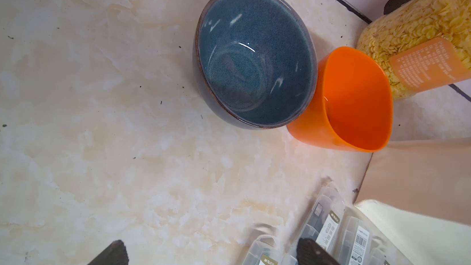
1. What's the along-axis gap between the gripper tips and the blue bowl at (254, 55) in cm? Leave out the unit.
21
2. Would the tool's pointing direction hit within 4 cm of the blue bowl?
Nope
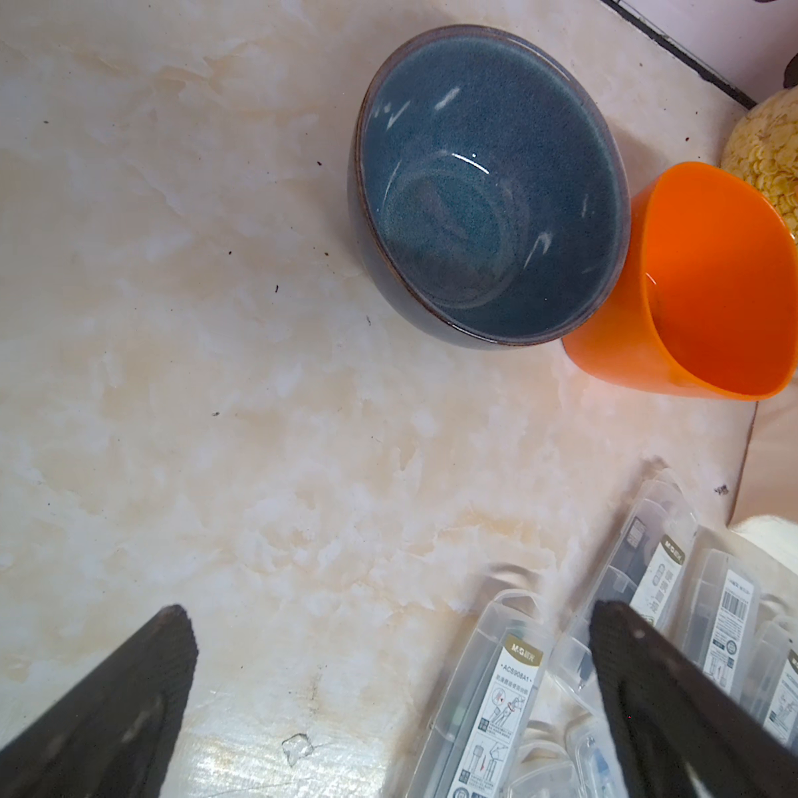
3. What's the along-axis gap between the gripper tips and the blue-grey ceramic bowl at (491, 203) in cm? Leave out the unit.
21
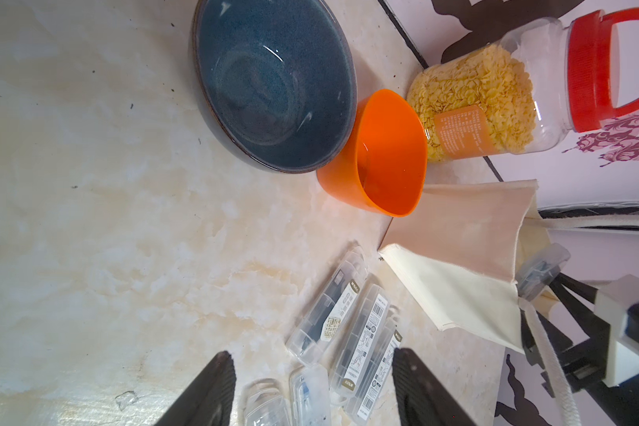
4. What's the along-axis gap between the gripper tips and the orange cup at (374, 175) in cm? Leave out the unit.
26
